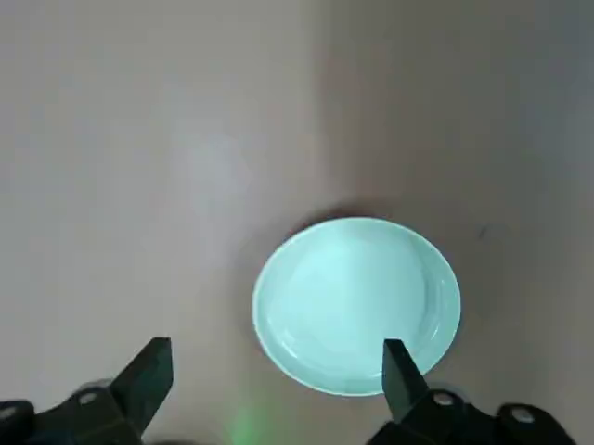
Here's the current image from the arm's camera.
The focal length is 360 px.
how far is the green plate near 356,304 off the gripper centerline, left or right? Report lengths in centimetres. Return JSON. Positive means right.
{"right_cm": 6}
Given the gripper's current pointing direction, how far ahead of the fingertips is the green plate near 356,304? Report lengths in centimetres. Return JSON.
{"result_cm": 20}
